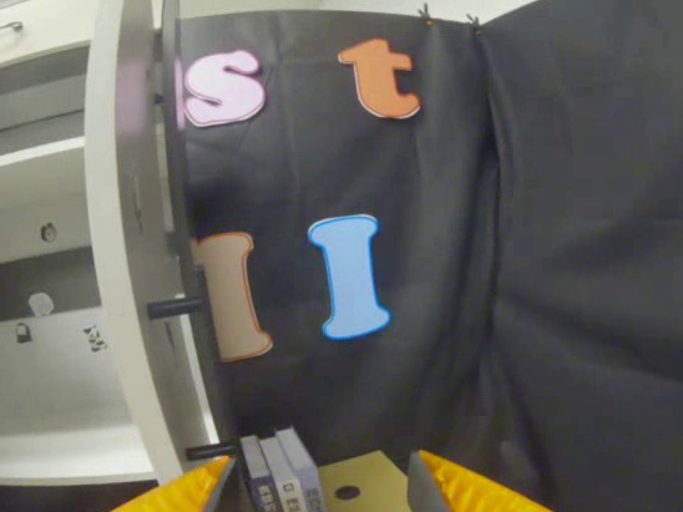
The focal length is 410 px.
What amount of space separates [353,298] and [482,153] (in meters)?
0.525

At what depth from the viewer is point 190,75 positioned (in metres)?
0.749

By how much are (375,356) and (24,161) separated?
823mm

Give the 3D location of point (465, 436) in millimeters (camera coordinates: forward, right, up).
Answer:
(1015, 374, -587)

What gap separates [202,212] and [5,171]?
1.552 ft

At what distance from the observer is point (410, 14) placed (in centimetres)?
92.9

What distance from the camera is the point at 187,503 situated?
0.095m

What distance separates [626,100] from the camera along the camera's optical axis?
0.566 m

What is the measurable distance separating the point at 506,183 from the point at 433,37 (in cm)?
47.9

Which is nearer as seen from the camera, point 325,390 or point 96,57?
point 96,57

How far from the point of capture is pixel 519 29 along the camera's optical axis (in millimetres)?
786

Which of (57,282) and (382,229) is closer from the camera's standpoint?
(57,282)

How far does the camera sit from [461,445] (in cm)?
101.6

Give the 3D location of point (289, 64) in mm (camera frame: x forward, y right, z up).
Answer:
(811, -109, 502)

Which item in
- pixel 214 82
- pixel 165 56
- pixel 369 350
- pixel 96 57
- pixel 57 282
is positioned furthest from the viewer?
pixel 369 350

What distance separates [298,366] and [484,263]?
54.1 centimetres

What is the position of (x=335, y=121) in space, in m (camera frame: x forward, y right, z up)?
(0.845, -0.009, 0.342)

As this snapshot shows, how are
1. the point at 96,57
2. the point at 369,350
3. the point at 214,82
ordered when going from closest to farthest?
1. the point at 96,57
2. the point at 214,82
3. the point at 369,350

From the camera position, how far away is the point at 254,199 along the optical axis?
2.672 feet

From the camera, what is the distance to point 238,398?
833mm

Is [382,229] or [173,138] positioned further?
[382,229]

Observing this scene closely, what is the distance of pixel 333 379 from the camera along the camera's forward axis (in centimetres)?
88.7

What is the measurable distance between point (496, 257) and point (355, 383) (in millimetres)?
502
